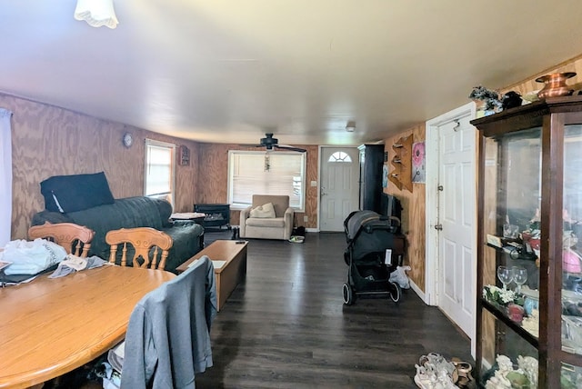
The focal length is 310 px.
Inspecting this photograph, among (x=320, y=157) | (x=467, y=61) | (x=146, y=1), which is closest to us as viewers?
(x=146, y=1)

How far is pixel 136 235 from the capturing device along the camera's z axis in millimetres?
2059

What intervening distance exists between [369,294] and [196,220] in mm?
3847

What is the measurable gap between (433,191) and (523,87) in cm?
155

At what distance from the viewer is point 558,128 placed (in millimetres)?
1302

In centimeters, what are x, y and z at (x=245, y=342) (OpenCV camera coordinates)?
(-38, 123, 257)

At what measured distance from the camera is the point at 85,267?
1879 millimetres

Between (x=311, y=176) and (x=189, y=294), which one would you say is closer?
(x=189, y=294)

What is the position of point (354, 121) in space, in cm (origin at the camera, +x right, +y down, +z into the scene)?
(77, -89, 377)

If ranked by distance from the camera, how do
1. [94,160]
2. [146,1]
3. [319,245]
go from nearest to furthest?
[146,1], [94,160], [319,245]

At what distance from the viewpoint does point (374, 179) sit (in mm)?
5180

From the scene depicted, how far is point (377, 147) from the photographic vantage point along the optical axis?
5.27 metres

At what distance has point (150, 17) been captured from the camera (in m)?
1.27

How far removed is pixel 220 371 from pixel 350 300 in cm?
165

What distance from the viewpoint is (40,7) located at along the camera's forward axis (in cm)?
122

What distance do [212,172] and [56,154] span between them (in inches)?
175

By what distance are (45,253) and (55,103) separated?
212cm

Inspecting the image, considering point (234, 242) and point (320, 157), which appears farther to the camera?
point (320, 157)

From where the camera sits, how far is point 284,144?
7258 millimetres

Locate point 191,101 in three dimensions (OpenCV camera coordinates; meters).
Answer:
(-0.92, -0.86, 2.86)

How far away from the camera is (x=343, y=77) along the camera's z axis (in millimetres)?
2027

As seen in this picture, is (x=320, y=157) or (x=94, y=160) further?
(x=320, y=157)

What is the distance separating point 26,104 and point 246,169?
16.5 feet
